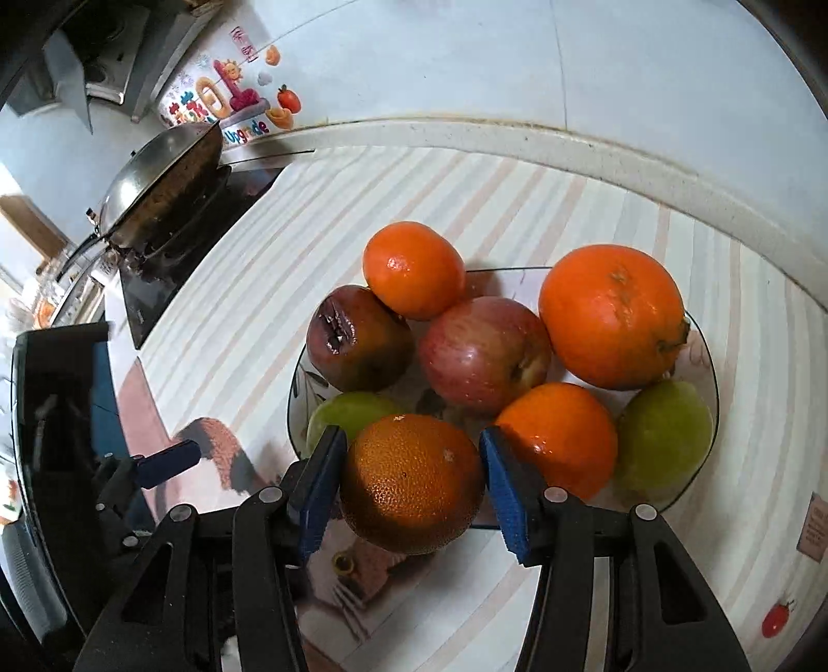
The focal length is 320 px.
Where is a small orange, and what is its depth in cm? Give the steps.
Position in the image: (415, 271)
Edges: (380, 299), (447, 241)
Apparent size = sqrt((447 - 380)^2 + (299 - 241)^2) = 89 px
Real size ≈ 4.8 cm
Distance from the camera = focal length * real size / apparent size = 320 * 4.8 / 89 = 17.3 cm
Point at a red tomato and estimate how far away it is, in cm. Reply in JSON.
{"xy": [289, 98], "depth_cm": 38.1}
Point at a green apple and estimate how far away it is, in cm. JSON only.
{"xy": [352, 411], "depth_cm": 15.2}
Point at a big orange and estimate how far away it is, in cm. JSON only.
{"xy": [610, 306], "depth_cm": 11.5}
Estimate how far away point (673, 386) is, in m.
0.11
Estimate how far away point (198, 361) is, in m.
0.30
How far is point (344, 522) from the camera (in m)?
0.18
